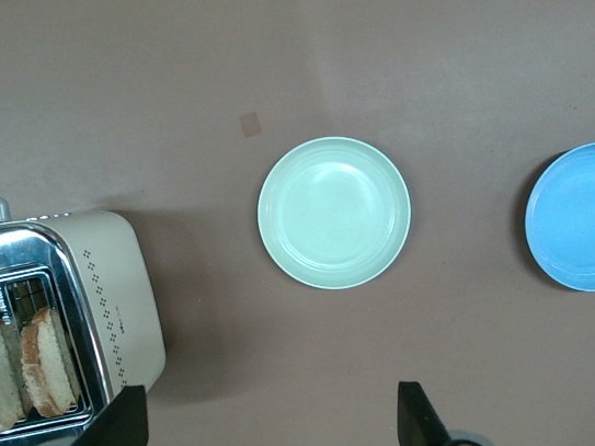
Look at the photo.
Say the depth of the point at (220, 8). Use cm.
About 55.5 centimeters

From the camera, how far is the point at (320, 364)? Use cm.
About 60.2 centimeters

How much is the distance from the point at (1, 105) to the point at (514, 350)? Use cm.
About 78.3 centimeters

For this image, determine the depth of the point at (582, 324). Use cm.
About 59.1 centimeters

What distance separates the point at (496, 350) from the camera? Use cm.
About 59.7 centimeters

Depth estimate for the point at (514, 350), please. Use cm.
About 59.6 centimeters

